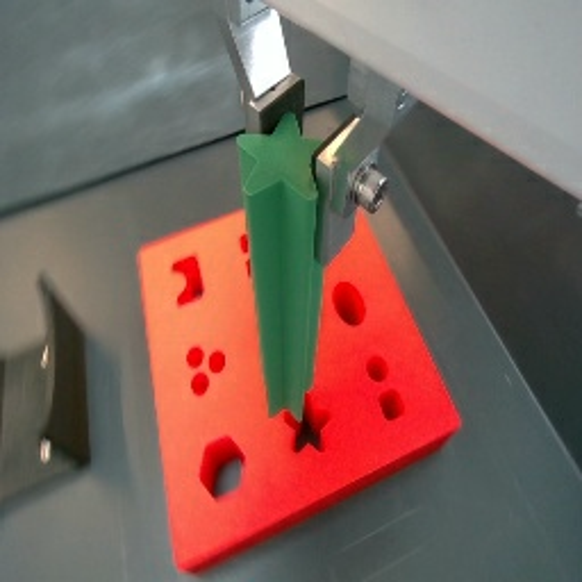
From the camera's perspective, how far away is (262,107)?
12.8 cm

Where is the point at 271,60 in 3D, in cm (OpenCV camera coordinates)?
(-0.5, -6.2, 12.6)

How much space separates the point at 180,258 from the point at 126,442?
141 millimetres

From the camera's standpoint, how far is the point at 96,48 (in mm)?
449

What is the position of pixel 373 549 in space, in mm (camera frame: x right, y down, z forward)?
(73, 158, 286)

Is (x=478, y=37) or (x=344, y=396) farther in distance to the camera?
(x=344, y=396)

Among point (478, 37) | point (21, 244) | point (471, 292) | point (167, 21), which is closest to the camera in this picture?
point (478, 37)

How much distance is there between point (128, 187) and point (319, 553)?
398 millimetres

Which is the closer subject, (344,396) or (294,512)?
(294,512)

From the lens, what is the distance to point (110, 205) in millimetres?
457

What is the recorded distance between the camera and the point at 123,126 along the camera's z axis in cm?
47.1

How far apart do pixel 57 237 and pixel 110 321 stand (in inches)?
5.07

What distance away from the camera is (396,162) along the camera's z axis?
0.47m

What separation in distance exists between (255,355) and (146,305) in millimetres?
113

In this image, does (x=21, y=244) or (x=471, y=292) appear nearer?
(x=471, y=292)

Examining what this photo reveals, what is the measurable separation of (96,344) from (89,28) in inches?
11.92

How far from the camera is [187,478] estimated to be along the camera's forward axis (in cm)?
26.7

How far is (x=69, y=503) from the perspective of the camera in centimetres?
30.8

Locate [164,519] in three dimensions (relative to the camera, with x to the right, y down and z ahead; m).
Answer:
(-0.102, 0.147, 0.301)

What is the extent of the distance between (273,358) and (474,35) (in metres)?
0.15

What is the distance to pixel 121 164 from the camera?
1.563 feet

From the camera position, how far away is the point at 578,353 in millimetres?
293

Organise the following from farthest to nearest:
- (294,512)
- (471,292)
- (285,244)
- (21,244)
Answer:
(21,244) → (471,292) → (294,512) → (285,244)
